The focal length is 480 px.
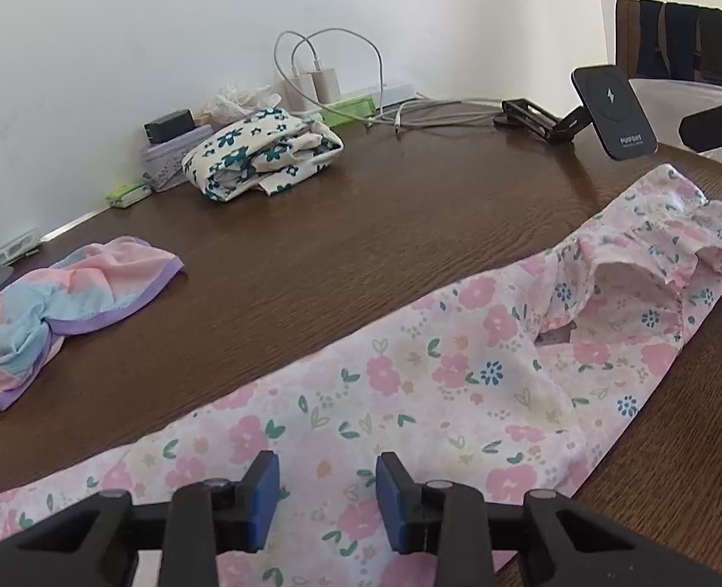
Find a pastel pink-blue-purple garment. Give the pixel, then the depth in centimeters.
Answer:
(54, 318), 30.9 centimeters

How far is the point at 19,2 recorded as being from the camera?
1.457 feet

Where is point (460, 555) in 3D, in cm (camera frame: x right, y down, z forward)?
(1.7, 4.2, 6.8)

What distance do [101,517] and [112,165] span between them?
67.8 centimetres

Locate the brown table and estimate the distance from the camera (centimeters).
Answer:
(392,222), 36.0 centimeters

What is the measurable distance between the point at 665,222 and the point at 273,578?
0.258 meters

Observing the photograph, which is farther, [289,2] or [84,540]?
[289,2]

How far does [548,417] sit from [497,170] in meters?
0.302

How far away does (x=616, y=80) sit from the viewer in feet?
1.156

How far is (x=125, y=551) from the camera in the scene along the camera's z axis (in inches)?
2.78

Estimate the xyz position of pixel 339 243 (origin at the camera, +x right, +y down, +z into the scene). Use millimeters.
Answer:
(-16, -37, 346)

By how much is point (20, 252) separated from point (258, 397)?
580mm

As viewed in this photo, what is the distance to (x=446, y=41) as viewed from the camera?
2.718 feet

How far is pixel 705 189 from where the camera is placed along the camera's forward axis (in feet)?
1.090

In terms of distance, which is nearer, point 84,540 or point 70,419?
point 84,540

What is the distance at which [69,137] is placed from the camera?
56.9 cm

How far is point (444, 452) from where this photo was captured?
162mm

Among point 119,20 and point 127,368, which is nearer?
point 127,368

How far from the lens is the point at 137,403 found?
237mm

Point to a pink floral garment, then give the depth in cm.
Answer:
(430,381), 19.0 cm
